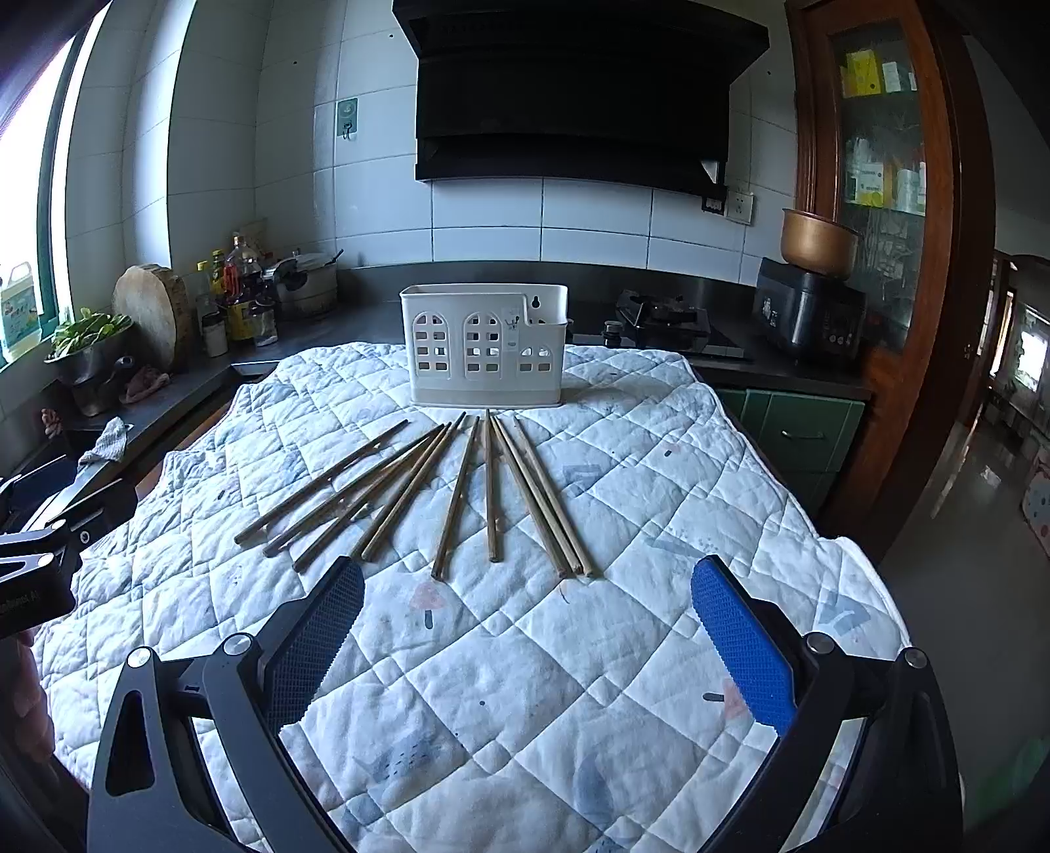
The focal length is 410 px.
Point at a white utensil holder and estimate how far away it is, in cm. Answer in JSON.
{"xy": [483, 344], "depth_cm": 45.4}
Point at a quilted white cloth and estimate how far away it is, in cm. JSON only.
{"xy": [504, 709], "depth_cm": 18.9}
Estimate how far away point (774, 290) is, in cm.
82.3
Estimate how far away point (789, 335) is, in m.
0.797
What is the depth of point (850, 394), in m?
0.738
